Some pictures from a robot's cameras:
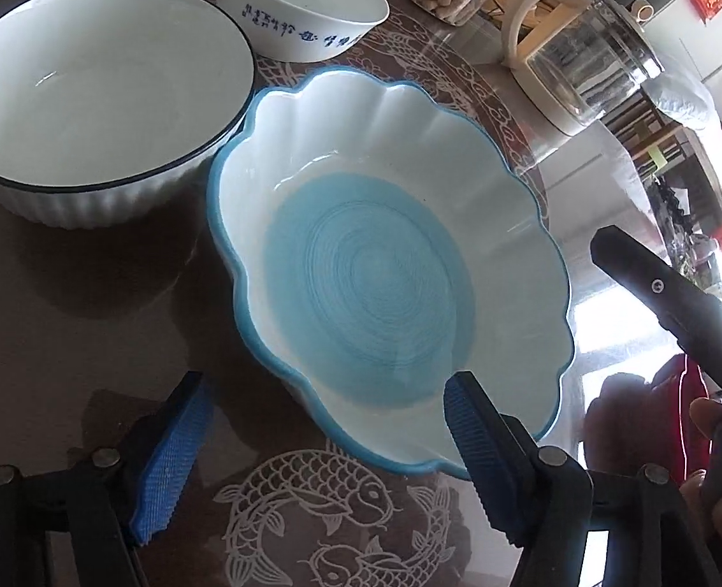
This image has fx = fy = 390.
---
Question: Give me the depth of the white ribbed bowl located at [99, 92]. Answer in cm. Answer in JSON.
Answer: {"value_cm": 11.6}

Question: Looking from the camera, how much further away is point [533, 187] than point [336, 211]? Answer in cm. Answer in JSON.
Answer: {"value_cm": 14.3}

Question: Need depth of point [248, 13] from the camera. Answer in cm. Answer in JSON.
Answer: {"value_cm": 16.1}

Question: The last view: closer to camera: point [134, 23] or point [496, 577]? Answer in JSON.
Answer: {"value": "point [134, 23]"}

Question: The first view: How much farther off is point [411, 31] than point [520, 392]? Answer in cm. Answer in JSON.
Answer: {"value_cm": 16.2}

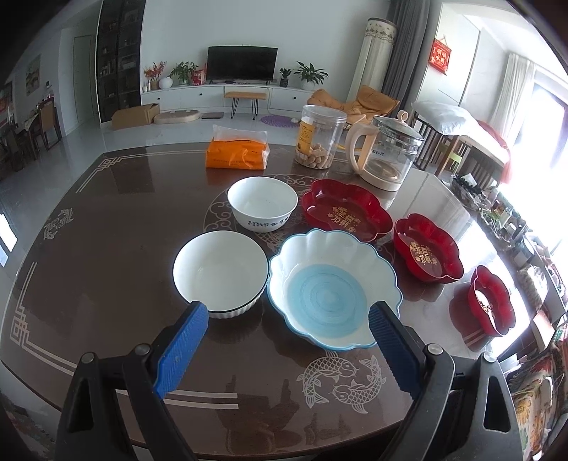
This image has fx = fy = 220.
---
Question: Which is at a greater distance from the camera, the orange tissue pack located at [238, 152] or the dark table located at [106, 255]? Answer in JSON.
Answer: {"value": "orange tissue pack"}

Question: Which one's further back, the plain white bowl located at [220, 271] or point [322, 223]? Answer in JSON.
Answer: {"value": "point [322, 223]"}

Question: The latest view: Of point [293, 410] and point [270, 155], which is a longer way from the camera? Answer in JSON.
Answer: {"value": "point [270, 155]"}

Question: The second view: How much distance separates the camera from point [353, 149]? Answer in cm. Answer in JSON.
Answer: {"value_cm": 50.4}

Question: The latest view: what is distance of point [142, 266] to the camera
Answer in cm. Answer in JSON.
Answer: {"value_cm": 28.3}

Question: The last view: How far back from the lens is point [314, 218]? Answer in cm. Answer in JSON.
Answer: {"value_cm": 36.3}

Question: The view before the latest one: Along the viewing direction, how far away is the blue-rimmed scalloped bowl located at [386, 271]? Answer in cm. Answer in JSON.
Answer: {"value_cm": 18.5}

